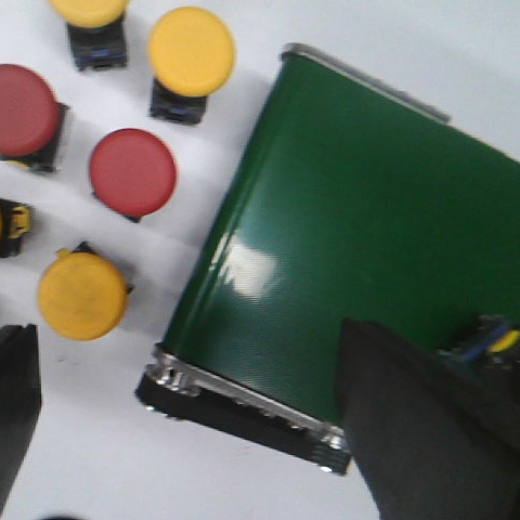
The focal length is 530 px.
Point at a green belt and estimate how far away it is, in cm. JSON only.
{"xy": [351, 229], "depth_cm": 24.5}
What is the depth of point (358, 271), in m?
0.25
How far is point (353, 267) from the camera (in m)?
0.25
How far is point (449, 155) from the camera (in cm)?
24.9
